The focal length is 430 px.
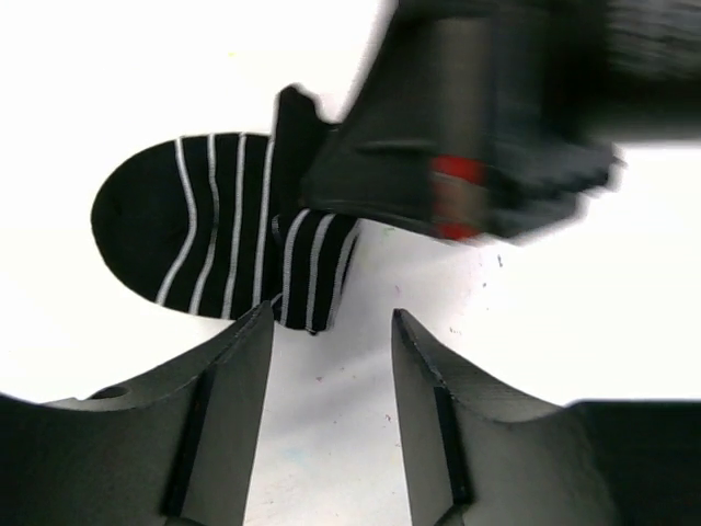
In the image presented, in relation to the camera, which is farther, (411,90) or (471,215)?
(411,90)

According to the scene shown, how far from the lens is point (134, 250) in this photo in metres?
0.180

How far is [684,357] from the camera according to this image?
0.280m

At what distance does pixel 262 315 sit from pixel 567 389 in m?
0.205

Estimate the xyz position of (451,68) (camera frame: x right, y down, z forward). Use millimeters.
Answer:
(23, -43, 93)

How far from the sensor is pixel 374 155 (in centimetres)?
14.3

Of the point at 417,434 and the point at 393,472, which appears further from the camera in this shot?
the point at 393,472

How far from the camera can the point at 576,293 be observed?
25.2 cm

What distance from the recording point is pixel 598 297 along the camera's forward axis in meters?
0.257

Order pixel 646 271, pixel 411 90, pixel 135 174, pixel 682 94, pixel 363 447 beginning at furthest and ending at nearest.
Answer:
pixel 646 271 → pixel 363 447 → pixel 135 174 → pixel 411 90 → pixel 682 94

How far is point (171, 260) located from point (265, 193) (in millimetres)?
50

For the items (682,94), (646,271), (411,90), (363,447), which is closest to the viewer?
(682,94)

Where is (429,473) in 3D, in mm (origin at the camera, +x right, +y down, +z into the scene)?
(14, 37, 76)

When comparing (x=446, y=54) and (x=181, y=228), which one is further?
(x=181, y=228)

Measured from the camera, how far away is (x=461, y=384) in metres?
0.082

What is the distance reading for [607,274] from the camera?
0.850ft

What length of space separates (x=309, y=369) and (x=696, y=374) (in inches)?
10.38

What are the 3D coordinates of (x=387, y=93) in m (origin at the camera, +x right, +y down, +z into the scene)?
(0.012, -0.053, 0.133)

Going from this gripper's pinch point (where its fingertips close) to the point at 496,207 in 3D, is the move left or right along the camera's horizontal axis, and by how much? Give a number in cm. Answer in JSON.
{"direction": "right", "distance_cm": 3.9}

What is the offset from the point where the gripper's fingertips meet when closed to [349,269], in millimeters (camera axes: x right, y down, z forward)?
(6, -16, 61)

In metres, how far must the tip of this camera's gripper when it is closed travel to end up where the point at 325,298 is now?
0.051

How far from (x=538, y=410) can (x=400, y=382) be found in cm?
5.8

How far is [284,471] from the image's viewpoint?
0.204 m

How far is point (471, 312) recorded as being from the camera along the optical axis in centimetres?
23.2

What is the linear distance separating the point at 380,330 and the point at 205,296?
8.6 centimetres

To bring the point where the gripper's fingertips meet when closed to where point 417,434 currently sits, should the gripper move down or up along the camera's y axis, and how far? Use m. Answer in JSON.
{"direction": "down", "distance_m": 0.018}

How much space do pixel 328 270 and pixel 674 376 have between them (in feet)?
0.811
